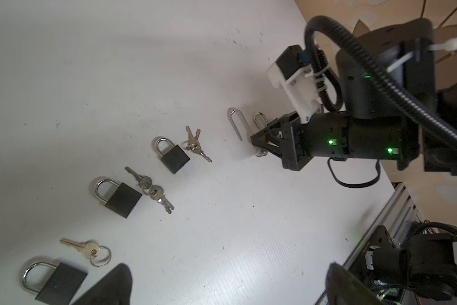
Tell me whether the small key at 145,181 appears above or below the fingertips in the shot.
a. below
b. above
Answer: b
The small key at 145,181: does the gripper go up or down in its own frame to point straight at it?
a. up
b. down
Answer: b
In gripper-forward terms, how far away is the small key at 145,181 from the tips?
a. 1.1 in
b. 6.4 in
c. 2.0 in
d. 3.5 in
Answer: b
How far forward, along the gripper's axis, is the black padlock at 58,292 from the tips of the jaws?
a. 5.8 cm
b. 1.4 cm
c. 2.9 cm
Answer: a
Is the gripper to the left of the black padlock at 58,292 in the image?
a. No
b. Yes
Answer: a
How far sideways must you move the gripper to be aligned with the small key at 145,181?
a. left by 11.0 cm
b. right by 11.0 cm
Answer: a
